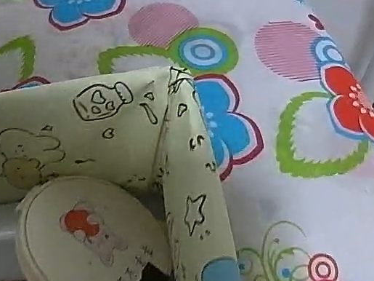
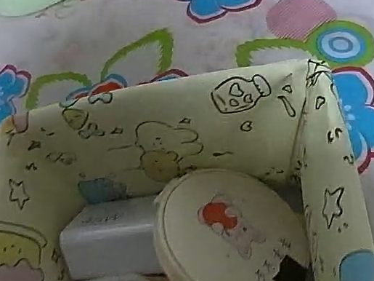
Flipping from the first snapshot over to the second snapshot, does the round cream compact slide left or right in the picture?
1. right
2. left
1
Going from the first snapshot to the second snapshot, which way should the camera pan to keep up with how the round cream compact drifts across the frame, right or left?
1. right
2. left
1
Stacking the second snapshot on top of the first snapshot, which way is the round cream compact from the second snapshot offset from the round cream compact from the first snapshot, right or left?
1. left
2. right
2
